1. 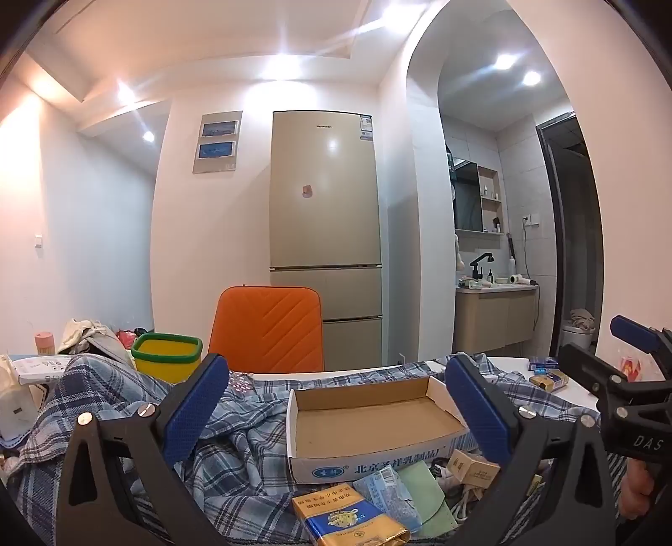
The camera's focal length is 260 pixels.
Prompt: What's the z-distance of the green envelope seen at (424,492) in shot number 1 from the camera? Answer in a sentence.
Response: The green envelope seen at (424,492) in shot number 1 has a depth from the camera of 6.6 inches.

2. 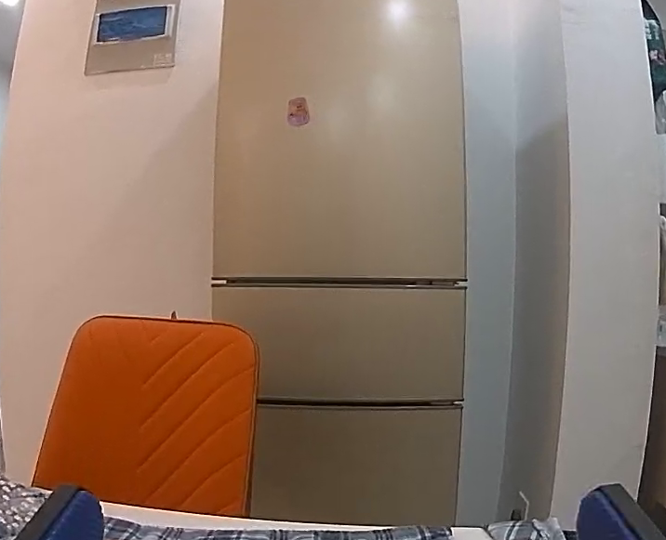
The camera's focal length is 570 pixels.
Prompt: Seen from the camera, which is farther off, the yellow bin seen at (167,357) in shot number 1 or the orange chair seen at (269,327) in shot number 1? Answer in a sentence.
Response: Between the yellow bin seen at (167,357) in shot number 1 and the orange chair seen at (269,327) in shot number 1, the one lying at greater depth is the orange chair.

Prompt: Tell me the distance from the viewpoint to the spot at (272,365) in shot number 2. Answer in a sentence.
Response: The spot at (272,365) in shot number 2 sits 45.2 inches from the camera.

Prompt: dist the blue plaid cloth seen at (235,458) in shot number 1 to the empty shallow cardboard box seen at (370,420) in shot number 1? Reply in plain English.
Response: Straight-line distance, the blue plaid cloth seen at (235,458) in shot number 1 to the empty shallow cardboard box seen at (370,420) in shot number 1: 8.0 inches.

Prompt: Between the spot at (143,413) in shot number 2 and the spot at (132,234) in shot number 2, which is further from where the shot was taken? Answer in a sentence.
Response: Given the spot at (132,234) in shot number 2 and the spot at (143,413) in shot number 2, the farther one from the lens is the spot at (132,234) in shot number 2.

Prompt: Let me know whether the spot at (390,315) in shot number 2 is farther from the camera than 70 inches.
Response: no

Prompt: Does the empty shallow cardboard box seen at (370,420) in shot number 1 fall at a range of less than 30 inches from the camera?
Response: yes

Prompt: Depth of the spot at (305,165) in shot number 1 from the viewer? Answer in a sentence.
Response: The distance between the lens and the spot at (305,165) in shot number 1 is 44.5 inches.

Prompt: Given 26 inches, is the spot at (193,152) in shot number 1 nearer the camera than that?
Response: no

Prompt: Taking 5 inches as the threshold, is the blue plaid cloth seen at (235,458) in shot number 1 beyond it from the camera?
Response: yes

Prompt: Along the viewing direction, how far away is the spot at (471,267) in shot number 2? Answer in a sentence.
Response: The range from the camera to the spot at (471,267) in shot number 2 is 65.1 inches.

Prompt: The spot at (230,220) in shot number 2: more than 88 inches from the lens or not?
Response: no

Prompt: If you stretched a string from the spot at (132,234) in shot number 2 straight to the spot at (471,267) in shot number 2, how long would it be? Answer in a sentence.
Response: A string stretched from the spot at (132,234) in shot number 2 to the spot at (471,267) in shot number 2 would measure 40.6 inches.

